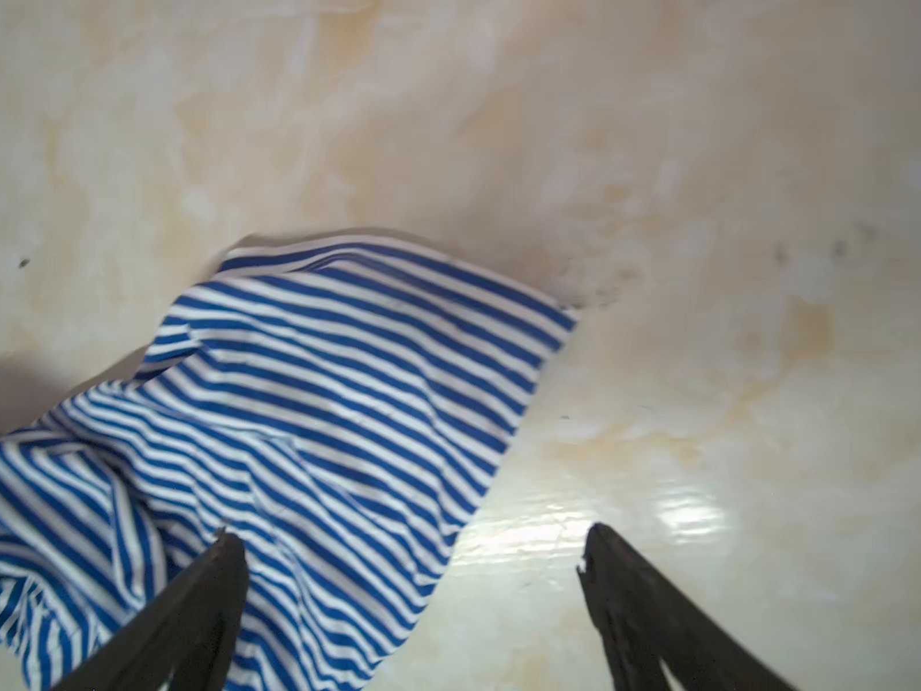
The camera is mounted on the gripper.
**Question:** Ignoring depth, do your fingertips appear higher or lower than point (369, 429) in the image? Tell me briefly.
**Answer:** In the image, the fingertips appear lower than point (369, 429).

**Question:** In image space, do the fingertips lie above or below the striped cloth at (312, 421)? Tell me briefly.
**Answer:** The fingertips appear below the striped cloth at (312, 421) in the photo.

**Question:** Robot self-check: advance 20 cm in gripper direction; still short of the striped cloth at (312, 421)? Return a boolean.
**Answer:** false

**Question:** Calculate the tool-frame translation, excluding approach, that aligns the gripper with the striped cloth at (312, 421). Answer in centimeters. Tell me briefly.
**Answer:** You'd move 4.4 cm left and 2.6 cm down.

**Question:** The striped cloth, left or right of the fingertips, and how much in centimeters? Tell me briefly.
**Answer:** About 4.4 cm left.

